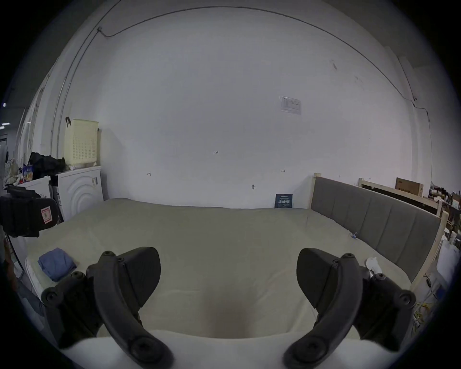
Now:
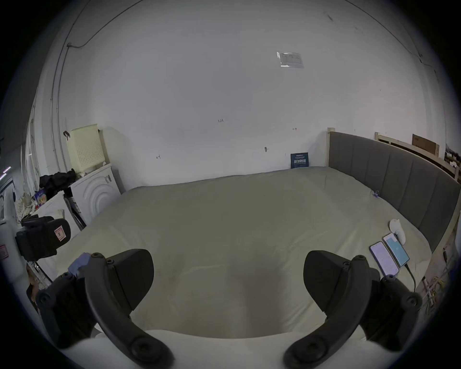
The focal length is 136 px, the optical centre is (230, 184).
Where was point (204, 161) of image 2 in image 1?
[193, 188]
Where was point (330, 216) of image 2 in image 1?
hidden
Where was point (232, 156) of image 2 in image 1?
[220, 188]
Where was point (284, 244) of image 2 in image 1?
[263, 277]
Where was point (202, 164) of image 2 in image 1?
[189, 190]
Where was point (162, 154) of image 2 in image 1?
[153, 172]
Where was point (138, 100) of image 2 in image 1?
[143, 112]
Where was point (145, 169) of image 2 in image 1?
[132, 182]
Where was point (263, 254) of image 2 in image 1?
[241, 285]
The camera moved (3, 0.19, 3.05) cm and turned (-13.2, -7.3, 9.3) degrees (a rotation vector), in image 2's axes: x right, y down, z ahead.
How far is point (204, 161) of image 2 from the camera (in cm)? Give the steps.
Same point in image 1: (193, 188)
Lens distortion: small
Corrected for the turn = (193, 188) rotated by (13.2, 7.3, -9.3) degrees = (209, 161)
Parallax in x = 209 - 204 = 5 px, too small to triangulate
Estimated depth ≈ 115.6 cm
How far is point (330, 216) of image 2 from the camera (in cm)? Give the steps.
Same point in image 1: hidden, so can't triangulate
Estimated depth ≈ 48.1 cm
